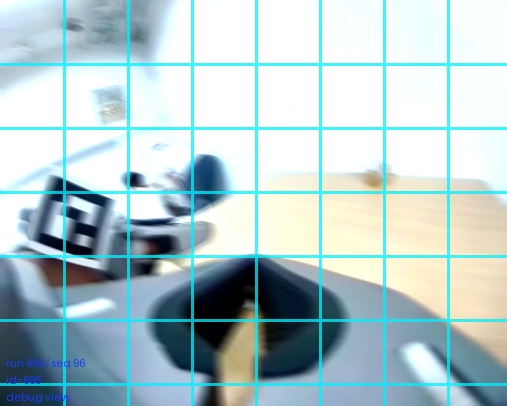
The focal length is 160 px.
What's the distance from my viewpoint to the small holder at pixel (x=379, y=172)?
Roughly 447 mm.
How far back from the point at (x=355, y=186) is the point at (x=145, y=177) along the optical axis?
Close to 1448 mm.
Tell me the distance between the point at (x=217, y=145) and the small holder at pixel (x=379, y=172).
I'd say 1143 mm.
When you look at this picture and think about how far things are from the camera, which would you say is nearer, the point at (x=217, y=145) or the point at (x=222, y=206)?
The point at (x=222, y=206) is closest.
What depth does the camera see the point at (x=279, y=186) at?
Somewhere near 694 mm.
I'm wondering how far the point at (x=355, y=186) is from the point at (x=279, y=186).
Approximately 315 mm.
